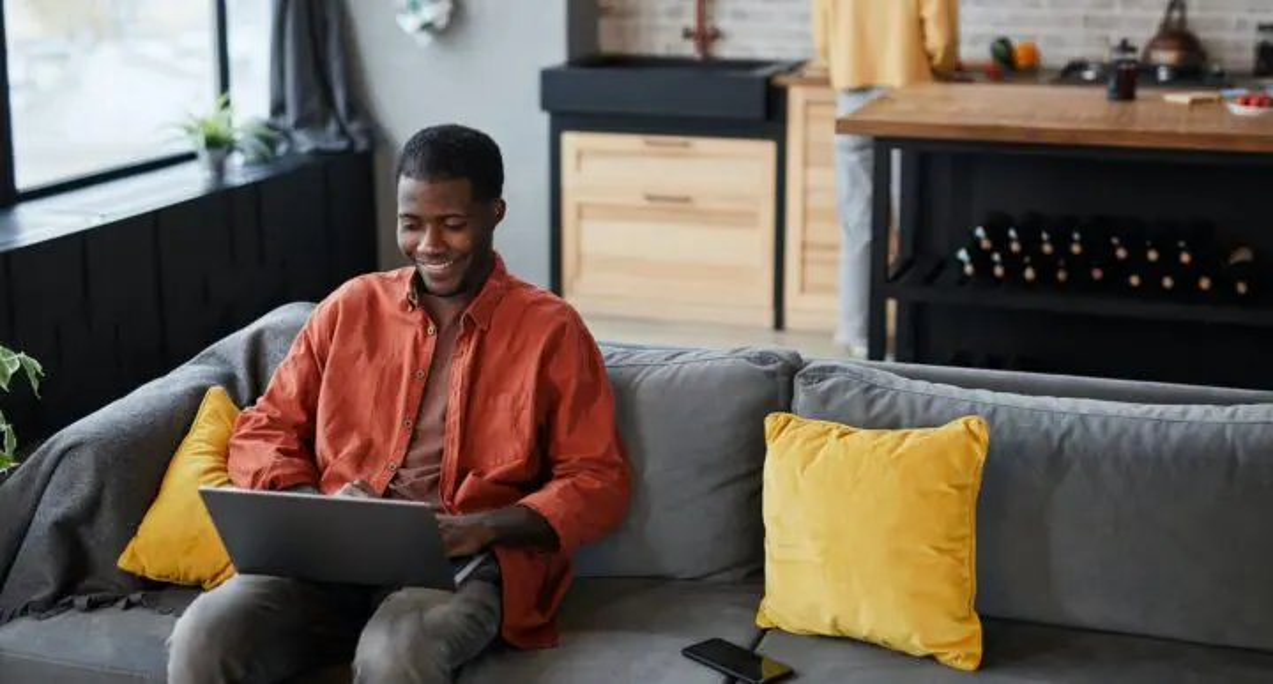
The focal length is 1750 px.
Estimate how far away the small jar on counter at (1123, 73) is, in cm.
480.9
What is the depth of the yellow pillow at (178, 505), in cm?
294.9
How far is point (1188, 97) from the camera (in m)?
4.781
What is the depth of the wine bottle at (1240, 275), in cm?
443.4
